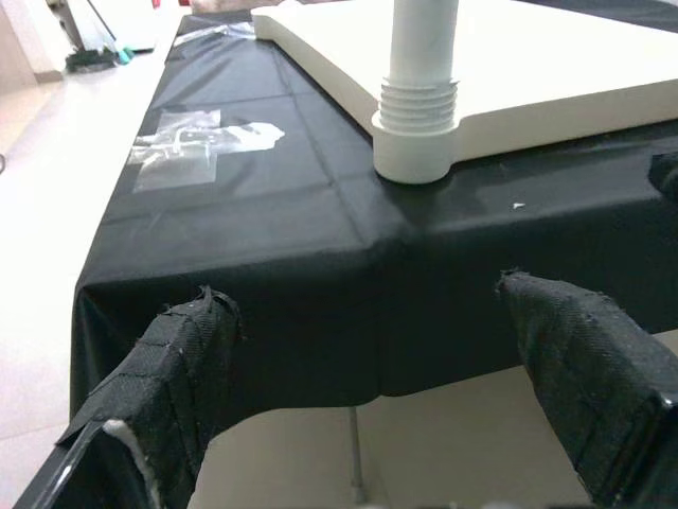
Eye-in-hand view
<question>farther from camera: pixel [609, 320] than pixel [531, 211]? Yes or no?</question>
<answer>No.</answer>
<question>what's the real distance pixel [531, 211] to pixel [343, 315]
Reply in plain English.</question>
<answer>Straight line: 12.0 cm.</answer>
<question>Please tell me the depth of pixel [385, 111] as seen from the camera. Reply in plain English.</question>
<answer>Somewhere near 26.3 cm.</answer>
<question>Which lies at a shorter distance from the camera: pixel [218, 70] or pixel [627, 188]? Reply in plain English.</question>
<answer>I'd say pixel [627, 188].</answer>
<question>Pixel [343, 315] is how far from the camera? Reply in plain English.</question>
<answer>23.2 cm or so.</answer>
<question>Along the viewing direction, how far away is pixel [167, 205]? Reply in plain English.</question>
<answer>Roughly 26.5 cm from the viewpoint.</answer>
